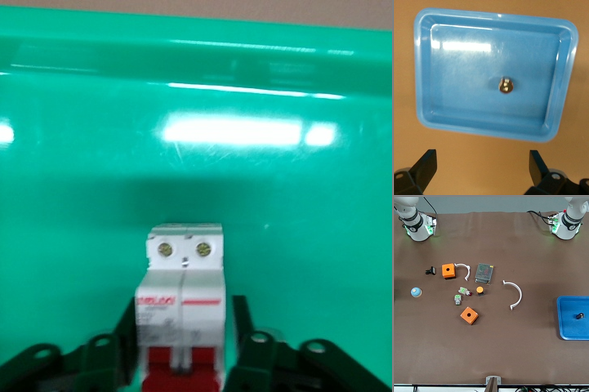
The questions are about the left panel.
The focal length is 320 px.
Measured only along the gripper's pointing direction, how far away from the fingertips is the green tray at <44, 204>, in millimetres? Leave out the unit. 34
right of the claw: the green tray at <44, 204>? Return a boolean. False
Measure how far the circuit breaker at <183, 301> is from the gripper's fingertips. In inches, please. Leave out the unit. 1.7
